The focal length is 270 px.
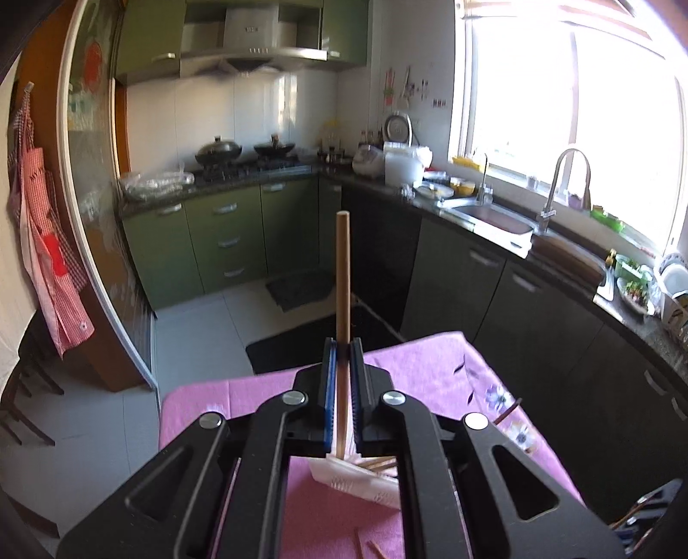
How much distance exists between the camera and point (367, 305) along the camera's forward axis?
5.298ft

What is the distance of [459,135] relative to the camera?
133.3 centimetres

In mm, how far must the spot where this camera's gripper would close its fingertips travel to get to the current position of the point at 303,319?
1515

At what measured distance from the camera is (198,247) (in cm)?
145.2

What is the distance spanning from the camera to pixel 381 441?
66 mm

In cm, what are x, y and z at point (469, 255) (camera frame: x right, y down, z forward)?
(46.7, -9.7, 88.0)

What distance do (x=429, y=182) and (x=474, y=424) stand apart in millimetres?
1373

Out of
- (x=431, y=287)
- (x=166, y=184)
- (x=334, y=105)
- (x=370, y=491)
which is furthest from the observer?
(x=334, y=105)

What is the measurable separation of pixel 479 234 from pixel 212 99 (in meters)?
1.929

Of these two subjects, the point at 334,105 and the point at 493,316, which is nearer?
the point at 493,316

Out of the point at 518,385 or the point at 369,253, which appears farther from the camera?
the point at 369,253

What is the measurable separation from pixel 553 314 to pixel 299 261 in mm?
1646

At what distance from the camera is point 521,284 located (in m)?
0.709

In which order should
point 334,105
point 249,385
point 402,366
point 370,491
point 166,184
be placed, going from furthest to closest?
point 334,105 > point 166,184 > point 402,366 > point 249,385 > point 370,491

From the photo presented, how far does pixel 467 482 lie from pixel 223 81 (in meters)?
2.214

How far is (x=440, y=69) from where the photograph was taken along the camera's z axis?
1149 mm

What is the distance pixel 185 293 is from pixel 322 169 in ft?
4.028

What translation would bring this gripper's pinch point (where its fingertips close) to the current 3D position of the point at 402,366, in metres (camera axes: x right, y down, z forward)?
(0.112, 0.117, 0.324)

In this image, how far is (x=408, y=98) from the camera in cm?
143.9

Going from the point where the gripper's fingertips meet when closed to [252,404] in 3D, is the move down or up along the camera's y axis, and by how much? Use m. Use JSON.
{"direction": "down", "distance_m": 0.161}

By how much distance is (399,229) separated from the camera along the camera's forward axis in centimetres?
116.9

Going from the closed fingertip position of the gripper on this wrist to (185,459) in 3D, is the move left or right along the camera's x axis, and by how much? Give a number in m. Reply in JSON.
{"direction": "left", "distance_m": 0.042}

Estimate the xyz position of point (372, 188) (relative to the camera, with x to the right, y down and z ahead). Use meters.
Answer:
(0.154, -0.463, 1.244)

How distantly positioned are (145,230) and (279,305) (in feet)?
3.269

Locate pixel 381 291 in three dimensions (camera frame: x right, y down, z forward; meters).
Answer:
(0.222, 0.052, 1.446)

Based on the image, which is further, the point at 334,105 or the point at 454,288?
the point at 334,105

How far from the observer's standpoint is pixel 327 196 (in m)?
1.607
